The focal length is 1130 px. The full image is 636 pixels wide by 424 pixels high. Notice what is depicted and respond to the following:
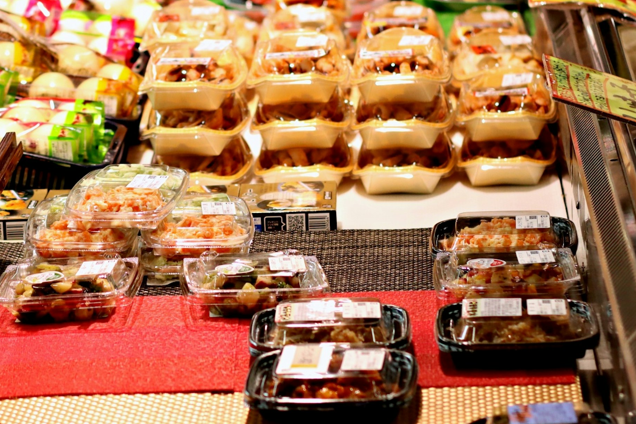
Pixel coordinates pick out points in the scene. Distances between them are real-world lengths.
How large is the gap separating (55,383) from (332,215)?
2.62 ft

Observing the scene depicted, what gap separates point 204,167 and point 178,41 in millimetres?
450

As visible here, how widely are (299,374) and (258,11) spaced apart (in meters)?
2.04

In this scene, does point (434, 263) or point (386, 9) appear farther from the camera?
point (386, 9)

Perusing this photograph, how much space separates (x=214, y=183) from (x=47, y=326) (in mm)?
690

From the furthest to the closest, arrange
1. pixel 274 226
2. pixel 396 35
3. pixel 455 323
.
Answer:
pixel 396 35 → pixel 274 226 → pixel 455 323

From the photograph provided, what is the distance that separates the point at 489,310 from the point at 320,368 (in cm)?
35

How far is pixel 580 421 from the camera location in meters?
1.76

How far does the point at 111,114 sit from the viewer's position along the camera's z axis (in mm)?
2941

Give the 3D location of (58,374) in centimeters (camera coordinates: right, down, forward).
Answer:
(-46, 29, 198)

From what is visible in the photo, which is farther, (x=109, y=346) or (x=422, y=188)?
(x=422, y=188)

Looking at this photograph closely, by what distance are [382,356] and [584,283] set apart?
1.64 feet

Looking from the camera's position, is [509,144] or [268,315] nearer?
[268,315]

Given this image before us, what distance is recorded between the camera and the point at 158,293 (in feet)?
7.48

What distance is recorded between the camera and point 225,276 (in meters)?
2.19

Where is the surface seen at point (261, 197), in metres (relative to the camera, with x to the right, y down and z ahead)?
(-0.13, -0.03, 2.56)

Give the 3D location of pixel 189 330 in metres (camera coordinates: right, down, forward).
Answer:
(-0.24, 0.22, 2.11)

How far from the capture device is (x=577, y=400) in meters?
1.90

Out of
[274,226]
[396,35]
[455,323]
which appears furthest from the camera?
[396,35]

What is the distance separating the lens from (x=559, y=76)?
2333 mm

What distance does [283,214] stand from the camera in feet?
8.17

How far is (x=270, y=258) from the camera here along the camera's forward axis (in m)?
2.27

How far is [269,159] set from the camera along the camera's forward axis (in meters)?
2.86
